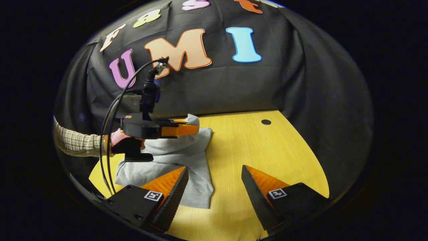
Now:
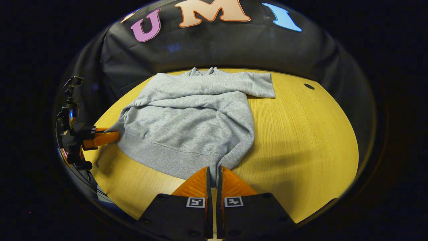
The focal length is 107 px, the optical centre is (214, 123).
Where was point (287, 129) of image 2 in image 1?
[232, 173]
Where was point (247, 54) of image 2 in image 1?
[211, 102]
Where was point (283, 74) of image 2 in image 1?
[243, 114]
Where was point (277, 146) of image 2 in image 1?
[222, 186]
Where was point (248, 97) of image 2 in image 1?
[207, 151]
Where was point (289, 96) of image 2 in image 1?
[241, 143]
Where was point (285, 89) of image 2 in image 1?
[239, 135]
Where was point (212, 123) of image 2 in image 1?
hidden
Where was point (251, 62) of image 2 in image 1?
[215, 109]
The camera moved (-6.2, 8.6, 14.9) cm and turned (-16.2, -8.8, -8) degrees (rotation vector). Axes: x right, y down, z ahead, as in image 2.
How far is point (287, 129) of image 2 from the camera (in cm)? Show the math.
In image 1: (232, 173)
Lens distortion: too large to triangulate
Estimated depth ≈ 18.0 cm
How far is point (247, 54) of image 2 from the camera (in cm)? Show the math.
In image 1: (211, 102)
Lens distortion: too large to triangulate
Estimated depth ≈ 41.3 cm
